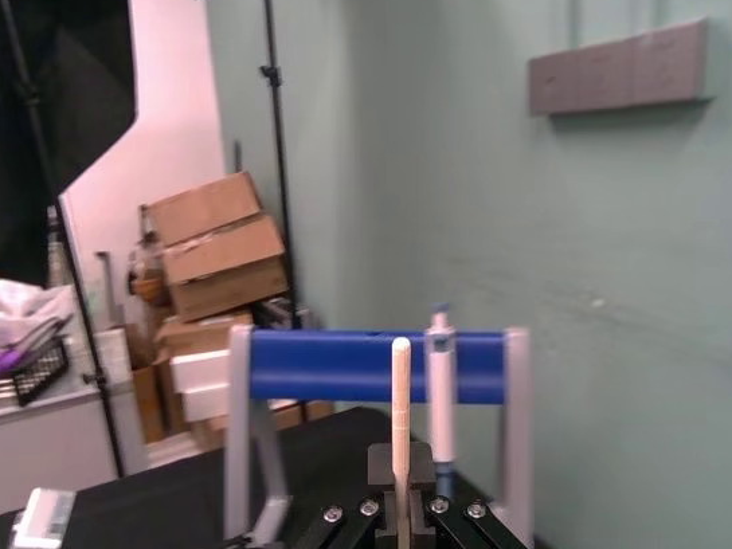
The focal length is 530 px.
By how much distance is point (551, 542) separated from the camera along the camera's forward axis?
3.312ft

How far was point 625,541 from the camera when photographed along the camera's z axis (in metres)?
0.85

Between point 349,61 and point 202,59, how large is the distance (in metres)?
1.45

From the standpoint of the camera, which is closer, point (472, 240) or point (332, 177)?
point (472, 240)

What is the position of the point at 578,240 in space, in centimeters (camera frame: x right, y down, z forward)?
(33.4, -5.3, 82.8)

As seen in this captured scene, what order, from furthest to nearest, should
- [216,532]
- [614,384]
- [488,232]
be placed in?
[488,232] > [614,384] > [216,532]

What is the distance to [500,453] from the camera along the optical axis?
0.60m

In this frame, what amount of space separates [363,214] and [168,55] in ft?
5.27

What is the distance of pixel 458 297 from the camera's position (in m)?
1.13

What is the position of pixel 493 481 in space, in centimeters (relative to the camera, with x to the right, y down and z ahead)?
(27.4, 44.3, 113.3)

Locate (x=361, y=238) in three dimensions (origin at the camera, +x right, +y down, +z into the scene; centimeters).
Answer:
(-1.1, -10.1, 146.7)

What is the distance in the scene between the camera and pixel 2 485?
115.0 cm

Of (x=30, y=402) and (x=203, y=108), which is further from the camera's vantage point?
(x=203, y=108)

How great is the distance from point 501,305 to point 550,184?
260 millimetres

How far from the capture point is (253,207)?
184.4 centimetres

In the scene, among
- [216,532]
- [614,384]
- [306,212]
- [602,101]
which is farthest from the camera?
[306,212]

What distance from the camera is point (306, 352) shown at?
535mm

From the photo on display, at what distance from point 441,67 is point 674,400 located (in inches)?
28.51

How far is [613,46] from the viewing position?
679 mm

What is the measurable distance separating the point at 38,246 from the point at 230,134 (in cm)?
146.5

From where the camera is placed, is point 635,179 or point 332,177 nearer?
point 635,179

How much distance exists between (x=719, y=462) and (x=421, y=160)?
768mm

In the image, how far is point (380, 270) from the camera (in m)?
1.40
